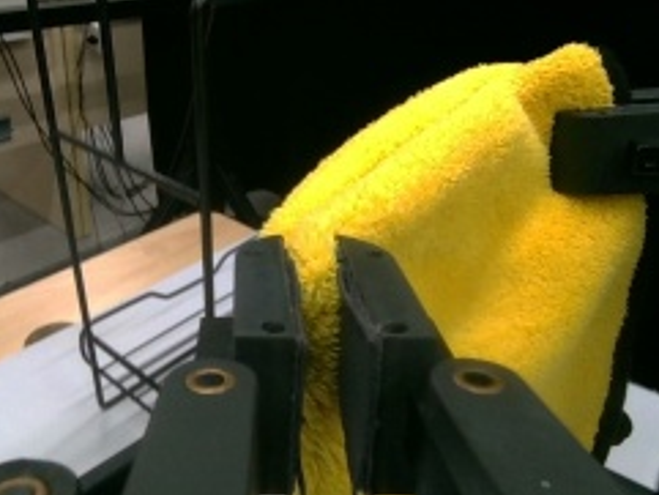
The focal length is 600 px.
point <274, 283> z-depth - 9 cm
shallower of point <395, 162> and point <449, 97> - point <395, 162>
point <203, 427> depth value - 6 cm
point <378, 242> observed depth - 12 cm
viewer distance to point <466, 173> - 14 cm
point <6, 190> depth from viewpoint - 183 cm
